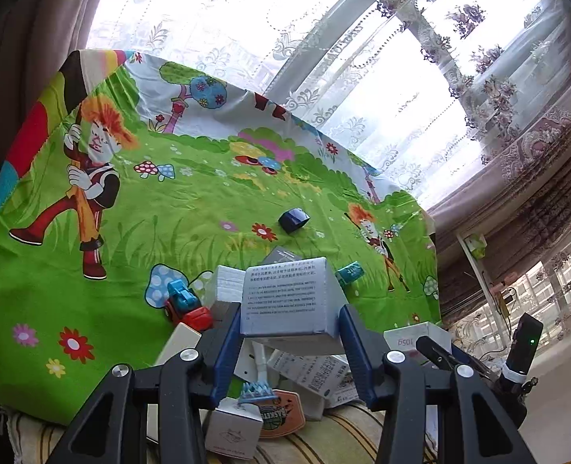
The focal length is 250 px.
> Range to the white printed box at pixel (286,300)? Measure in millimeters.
103
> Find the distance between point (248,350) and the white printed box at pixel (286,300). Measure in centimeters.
16.6
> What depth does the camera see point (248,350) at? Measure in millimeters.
235
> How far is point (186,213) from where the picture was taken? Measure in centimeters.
30.0
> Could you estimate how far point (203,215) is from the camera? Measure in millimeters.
316
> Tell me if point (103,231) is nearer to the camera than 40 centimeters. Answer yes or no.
yes
